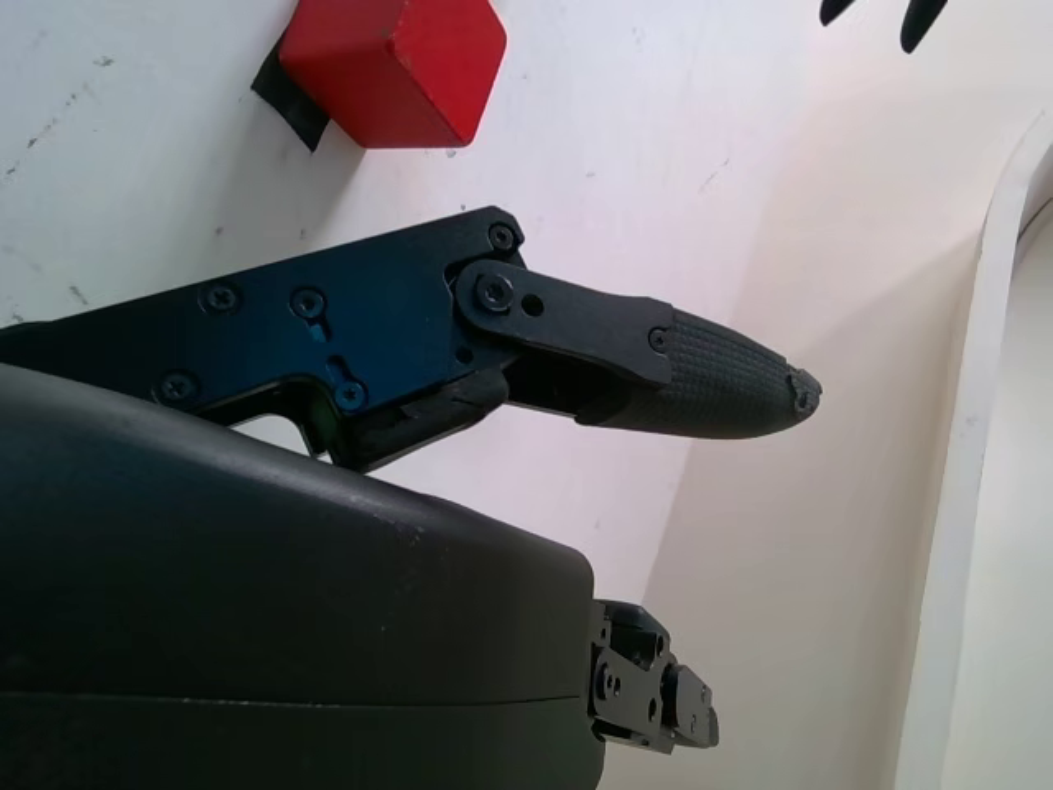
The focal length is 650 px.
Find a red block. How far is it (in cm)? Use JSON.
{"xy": [397, 58], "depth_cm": 17.8}
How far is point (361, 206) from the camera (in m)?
0.237
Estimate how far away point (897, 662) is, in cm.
67.1
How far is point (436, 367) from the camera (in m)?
0.085
